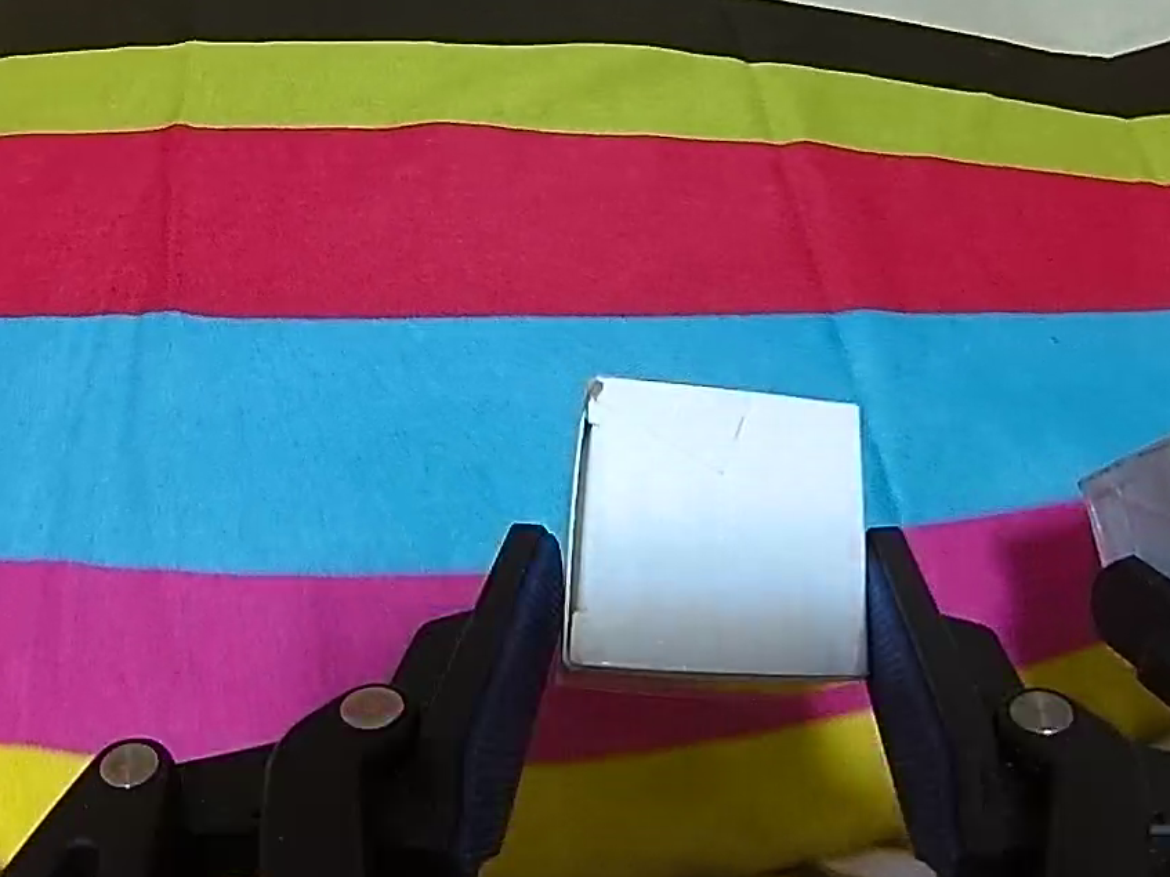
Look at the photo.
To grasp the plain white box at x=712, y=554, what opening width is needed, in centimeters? Approximately 4 cm.
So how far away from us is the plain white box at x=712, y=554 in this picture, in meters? Approximately 0.11 m.
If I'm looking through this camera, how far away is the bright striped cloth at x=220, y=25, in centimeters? Approximately 24 cm.
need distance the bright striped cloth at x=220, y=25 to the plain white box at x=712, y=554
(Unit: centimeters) Approximately 24 cm.
